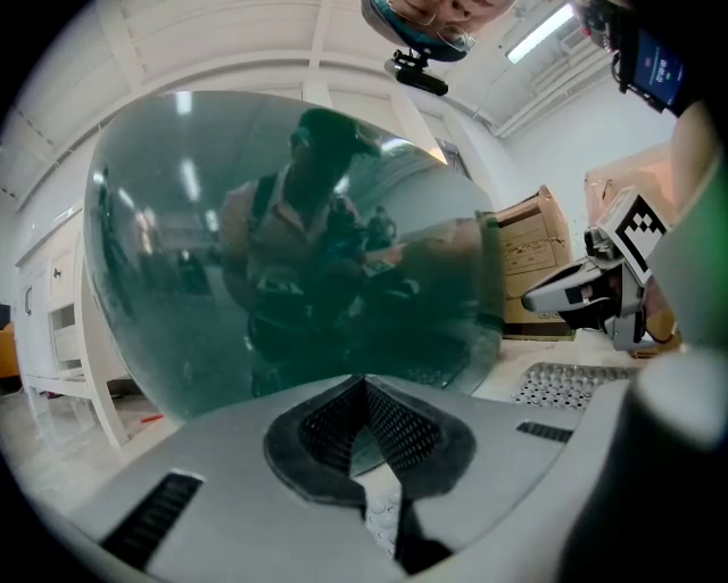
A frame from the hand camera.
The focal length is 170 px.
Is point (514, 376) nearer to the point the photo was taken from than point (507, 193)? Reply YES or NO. YES
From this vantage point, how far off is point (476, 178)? About 1.80 metres from the camera.
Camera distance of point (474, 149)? 1.74 metres, roughly.
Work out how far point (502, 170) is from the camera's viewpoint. 1.71 metres, roughly.
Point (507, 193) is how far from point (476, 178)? Looks like 0.48 metres.
